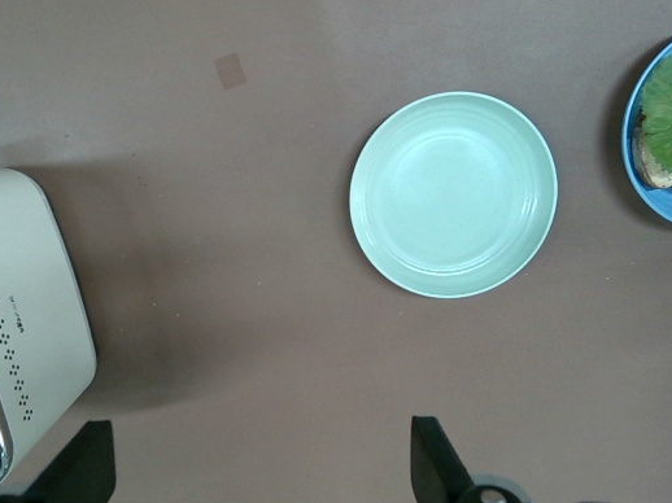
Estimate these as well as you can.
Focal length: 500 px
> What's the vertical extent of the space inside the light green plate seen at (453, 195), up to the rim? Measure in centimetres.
1.2 centimeters.
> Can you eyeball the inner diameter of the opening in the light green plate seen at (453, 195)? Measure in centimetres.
18.7 centimeters.
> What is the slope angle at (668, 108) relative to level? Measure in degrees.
23 degrees.
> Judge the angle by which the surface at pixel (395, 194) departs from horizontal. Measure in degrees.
2 degrees.
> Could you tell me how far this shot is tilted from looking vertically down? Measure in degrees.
13 degrees.
